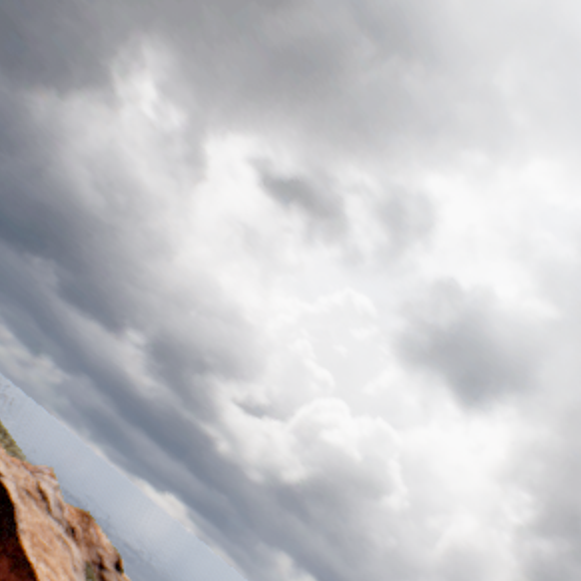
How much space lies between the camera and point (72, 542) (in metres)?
50.6

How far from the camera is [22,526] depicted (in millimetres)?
37805

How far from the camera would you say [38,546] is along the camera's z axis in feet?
133

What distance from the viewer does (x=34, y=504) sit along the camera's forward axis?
47156mm

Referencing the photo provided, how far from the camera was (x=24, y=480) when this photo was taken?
156ft

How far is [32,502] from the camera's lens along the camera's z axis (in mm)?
47047
